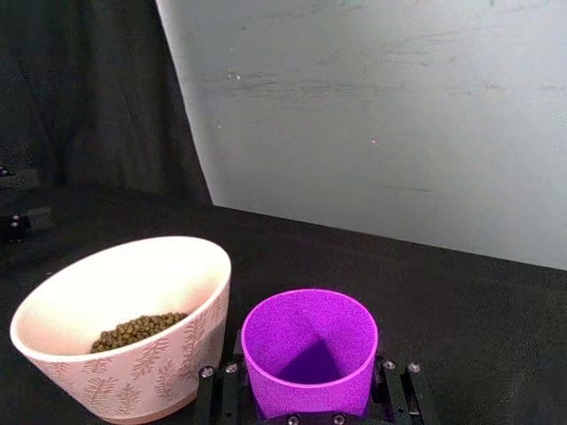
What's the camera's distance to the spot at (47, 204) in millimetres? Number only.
667
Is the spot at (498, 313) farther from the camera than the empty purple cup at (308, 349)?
Yes
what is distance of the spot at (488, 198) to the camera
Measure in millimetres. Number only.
610
